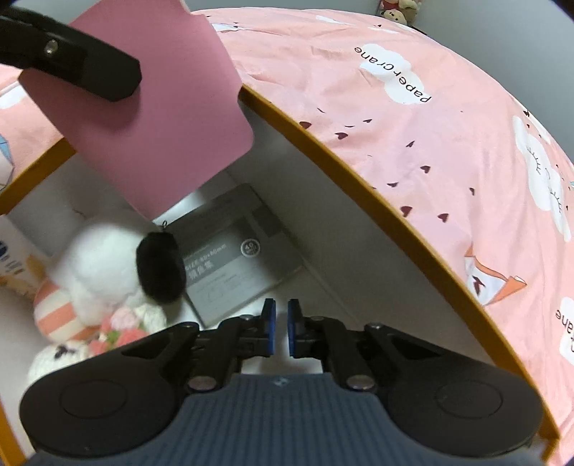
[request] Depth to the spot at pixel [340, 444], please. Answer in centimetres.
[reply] around 3.9 cm
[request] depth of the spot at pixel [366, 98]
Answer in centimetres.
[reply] around 35.1 cm
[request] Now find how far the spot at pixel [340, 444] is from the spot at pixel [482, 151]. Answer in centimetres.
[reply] around 41.5 cm
